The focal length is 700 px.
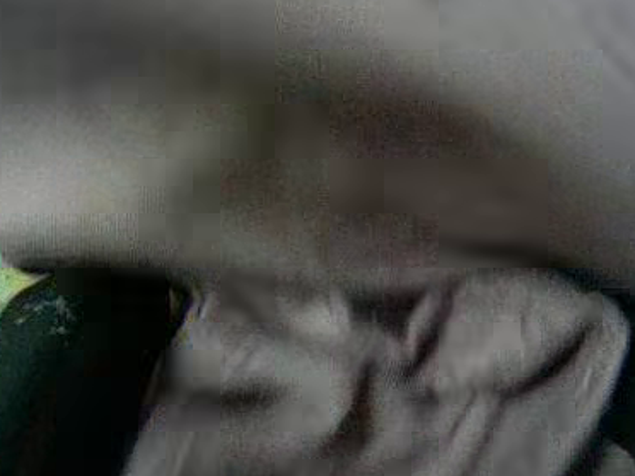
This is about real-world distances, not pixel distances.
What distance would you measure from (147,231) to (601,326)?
0.166 ft

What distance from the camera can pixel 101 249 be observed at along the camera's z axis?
75 millimetres

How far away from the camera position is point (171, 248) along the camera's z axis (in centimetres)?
7.9

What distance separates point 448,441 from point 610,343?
0.021 metres

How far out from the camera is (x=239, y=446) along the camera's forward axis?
0.253ft

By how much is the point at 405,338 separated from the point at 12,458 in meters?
0.044

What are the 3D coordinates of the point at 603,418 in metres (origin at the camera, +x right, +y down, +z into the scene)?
(0.032, 0.020, 0.076)

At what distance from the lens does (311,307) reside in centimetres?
8.5

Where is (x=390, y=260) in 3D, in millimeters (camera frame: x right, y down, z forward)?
(8, 3, 81)

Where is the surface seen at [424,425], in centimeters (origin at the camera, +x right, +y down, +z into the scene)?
(1.2, 2.2, 8.0)

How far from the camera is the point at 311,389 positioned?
0.275 ft

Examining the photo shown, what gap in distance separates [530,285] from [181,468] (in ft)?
0.142

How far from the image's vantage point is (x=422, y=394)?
3.18 inches

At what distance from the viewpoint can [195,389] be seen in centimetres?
8.0

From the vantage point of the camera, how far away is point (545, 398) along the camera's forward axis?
0.077m

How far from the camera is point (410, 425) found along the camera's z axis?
0.080 metres
